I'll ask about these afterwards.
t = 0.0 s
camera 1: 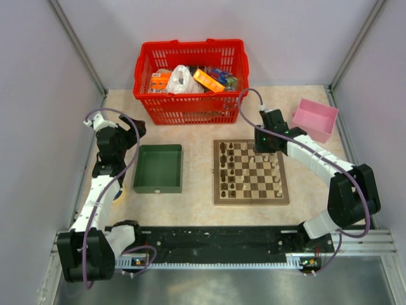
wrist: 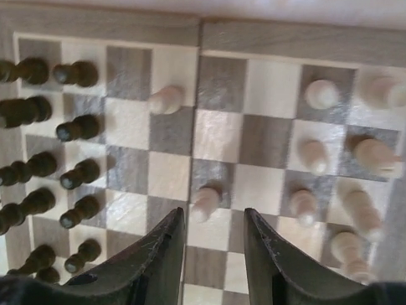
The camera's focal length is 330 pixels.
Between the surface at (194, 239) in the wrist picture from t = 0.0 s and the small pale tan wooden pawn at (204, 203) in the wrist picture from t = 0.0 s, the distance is 4.1 cm.
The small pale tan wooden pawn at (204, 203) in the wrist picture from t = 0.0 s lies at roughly 19.2 cm from the camera.
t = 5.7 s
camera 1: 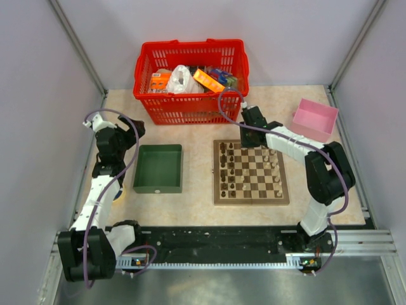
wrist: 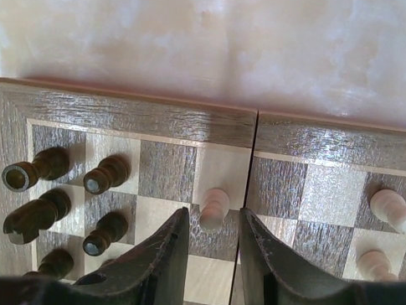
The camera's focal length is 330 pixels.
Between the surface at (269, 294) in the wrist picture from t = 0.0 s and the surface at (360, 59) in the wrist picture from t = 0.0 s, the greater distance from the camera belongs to the surface at (360, 59) in the wrist picture from t = 0.0 s.
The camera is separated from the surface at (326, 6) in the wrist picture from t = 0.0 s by 19.6 cm.
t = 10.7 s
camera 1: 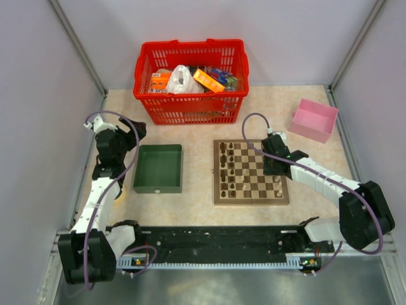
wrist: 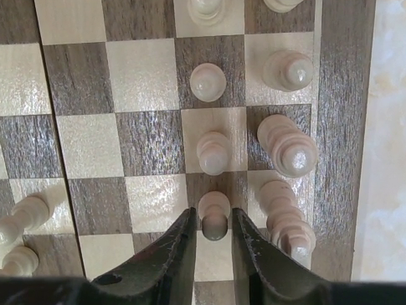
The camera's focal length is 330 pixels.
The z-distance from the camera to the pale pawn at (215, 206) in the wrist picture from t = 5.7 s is 15.6 cm.
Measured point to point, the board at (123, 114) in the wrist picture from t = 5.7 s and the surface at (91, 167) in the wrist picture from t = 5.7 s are 3.5 cm apart.
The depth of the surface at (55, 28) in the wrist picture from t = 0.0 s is 20.9 cm.
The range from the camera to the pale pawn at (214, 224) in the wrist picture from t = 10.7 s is 14.0 cm.
